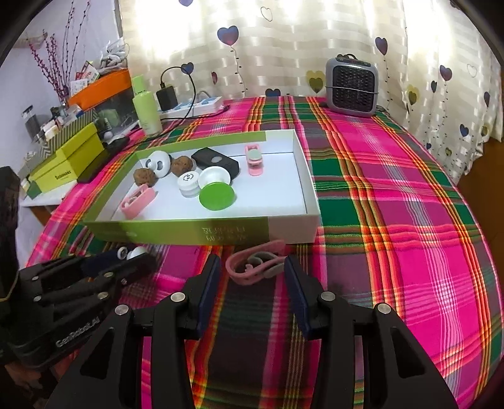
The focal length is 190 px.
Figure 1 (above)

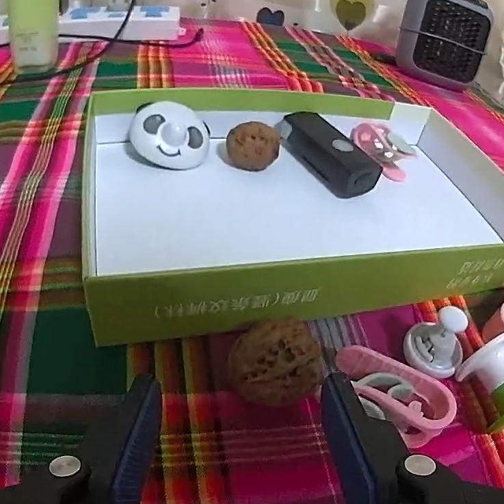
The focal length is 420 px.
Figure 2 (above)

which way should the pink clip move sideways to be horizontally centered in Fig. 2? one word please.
left
